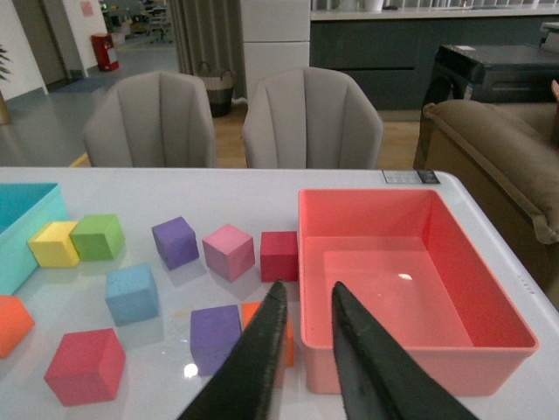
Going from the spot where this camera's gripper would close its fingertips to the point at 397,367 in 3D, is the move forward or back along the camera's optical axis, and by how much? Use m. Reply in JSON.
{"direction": "back", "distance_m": 0.033}

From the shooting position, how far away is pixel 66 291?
0.565m

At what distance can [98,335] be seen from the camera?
0.417 meters

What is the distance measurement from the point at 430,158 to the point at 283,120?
957 millimetres

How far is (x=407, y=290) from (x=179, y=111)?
981 mm

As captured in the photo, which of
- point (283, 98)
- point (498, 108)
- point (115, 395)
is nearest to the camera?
point (115, 395)

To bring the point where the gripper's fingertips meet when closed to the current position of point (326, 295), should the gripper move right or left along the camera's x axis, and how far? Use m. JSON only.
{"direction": "right", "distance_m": 0.065}

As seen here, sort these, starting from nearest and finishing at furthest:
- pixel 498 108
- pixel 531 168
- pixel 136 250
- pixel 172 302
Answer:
pixel 172 302 < pixel 136 250 < pixel 531 168 < pixel 498 108

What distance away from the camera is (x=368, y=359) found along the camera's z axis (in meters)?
0.069

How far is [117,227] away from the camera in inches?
25.41

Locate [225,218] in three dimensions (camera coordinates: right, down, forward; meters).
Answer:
(-0.115, 0.009, 0.740)

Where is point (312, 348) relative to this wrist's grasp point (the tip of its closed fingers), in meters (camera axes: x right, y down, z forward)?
(0.026, 0.117, 0.259)

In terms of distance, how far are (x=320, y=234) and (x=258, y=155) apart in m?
0.561

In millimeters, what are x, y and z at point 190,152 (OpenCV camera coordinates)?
(-314, -217, 1227)

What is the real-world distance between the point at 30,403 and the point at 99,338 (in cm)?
11.2

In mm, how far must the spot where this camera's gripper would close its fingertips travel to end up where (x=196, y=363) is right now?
376

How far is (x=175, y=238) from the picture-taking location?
581 millimetres

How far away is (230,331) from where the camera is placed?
16.60 inches

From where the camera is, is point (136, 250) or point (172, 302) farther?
point (136, 250)

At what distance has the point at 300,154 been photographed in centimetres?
127.9

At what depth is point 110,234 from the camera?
0.619 m

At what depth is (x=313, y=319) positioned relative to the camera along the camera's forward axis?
19.92 inches

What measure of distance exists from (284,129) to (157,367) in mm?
942

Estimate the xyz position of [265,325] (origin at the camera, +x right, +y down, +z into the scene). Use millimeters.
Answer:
(-3, 25, 78)

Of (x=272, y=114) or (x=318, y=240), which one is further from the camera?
(x=272, y=114)

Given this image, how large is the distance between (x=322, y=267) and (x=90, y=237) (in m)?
0.405
